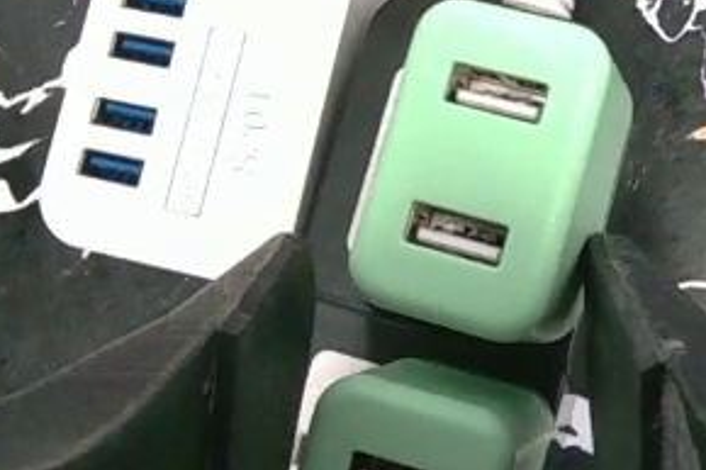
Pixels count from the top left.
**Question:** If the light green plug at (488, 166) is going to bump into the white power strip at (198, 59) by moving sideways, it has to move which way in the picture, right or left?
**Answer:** left

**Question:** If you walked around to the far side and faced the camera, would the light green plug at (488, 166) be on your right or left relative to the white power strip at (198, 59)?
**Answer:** left

